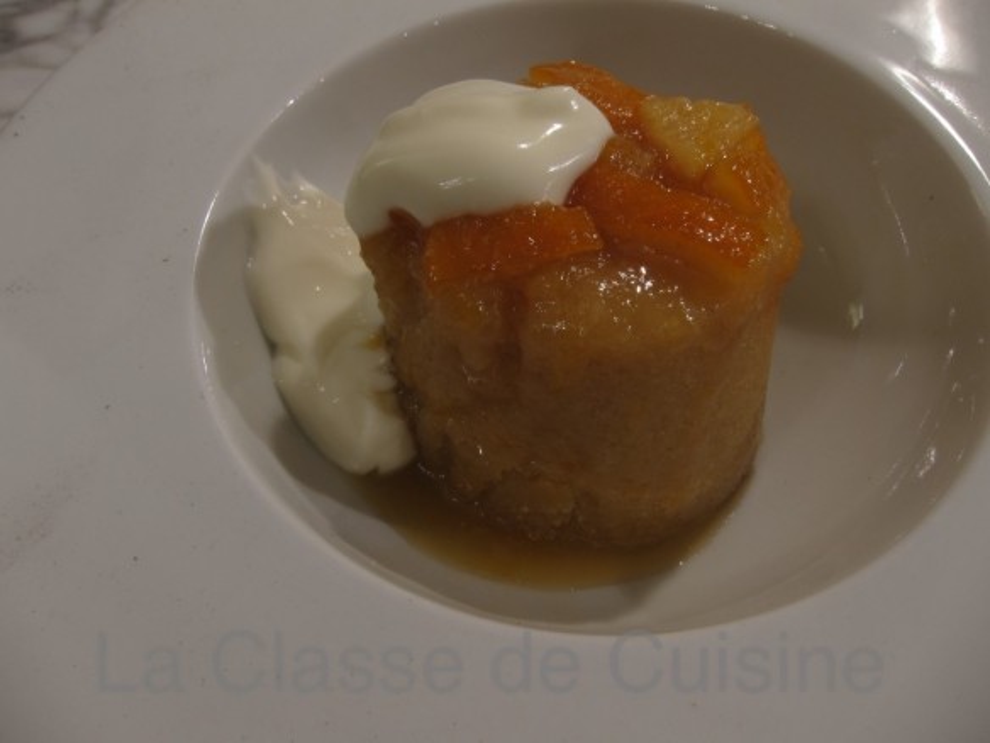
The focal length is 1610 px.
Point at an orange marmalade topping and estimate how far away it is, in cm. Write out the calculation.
Pixel: (634, 194)
Opposite edges: (424, 241), (773, 163)
Apparent size = √((773 − 424)² + (241 − 163)²) = 358 px
Real size ≈ 5.5 cm
Distance = focal length × real size / apparent size = 1610 × 5.5 / 358 = 24.7 cm
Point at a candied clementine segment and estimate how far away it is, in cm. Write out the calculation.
Pixel: (665, 219)
Opposite edges: (577, 182), (756, 256)
Apparent size = √((756 − 577)² + (256 − 182)²) = 194 px
Real size ≈ 2.9 cm
Distance = focal length × real size / apparent size = 1610 × 2.9 / 194 = 24.1 cm
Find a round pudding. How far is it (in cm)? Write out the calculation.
Pixel: (582, 306)
Opposite edges: (561, 65), (602, 543)
Apparent size = √((602 − 561)² + (543 − 65)²) = 480 px
Real size ≈ 7.5 cm
Distance = focal length × real size / apparent size = 1610 × 7.5 / 480 = 25.2 cm
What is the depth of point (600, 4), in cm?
31.4
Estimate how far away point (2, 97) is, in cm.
34.4
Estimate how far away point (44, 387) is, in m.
0.25
